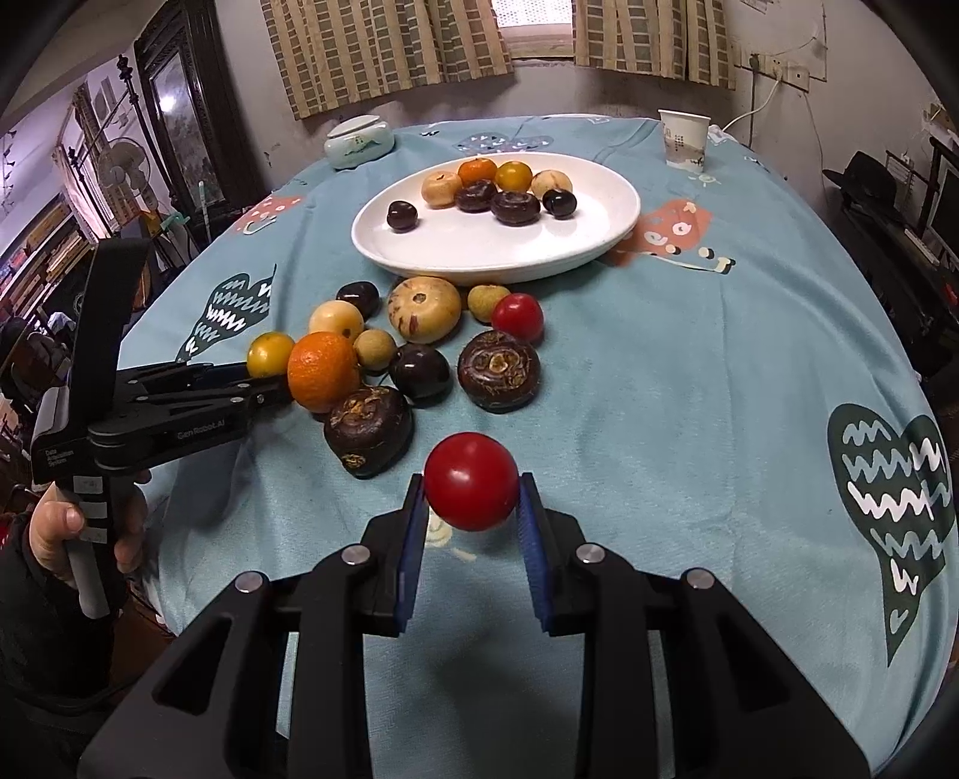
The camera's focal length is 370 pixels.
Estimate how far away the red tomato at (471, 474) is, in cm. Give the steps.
Physical size: about 3.1 cm
Endpoints: (469, 531), (473, 432)
Size in pixels = sqrt((473 - 469)^2 + (531 - 432)^2) = 99 px
Depth = focal length * physical size / size in pixels = 370 * 3.1 / 99 = 11.6 cm
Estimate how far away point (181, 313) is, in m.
0.351
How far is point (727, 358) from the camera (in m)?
0.181
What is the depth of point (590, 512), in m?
0.148
